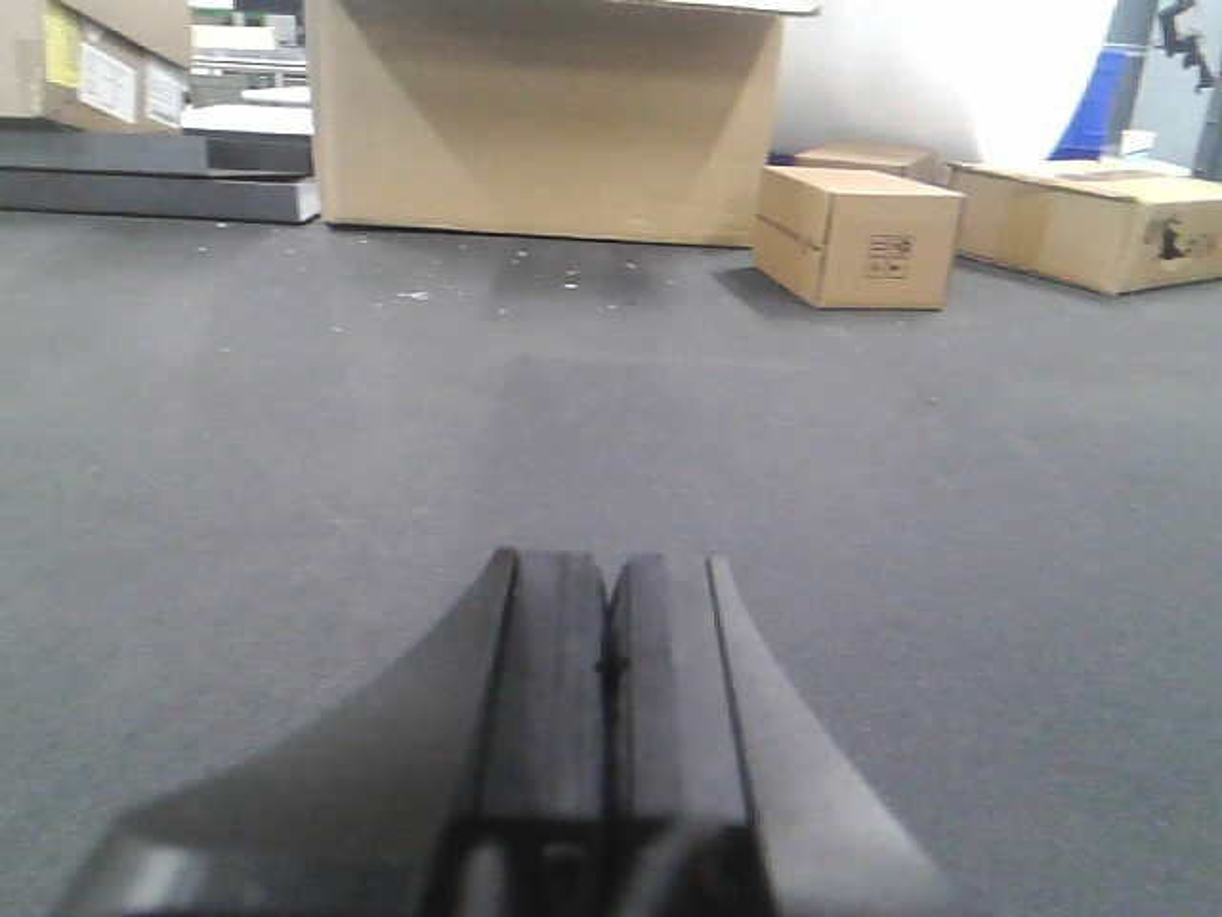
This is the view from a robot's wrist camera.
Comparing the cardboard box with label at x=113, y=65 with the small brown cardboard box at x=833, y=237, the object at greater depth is the cardboard box with label.
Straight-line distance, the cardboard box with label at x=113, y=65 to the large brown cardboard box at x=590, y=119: 19.2 inches.
